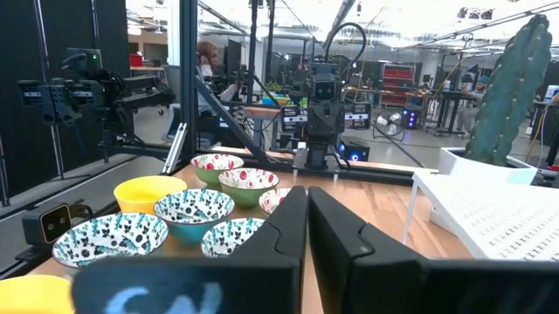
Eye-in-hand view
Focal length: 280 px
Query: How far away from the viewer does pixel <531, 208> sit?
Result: around 0.329 metres
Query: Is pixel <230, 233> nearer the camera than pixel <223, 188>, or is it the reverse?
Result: pixel <230, 233>
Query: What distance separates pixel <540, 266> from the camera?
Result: around 0.035 metres
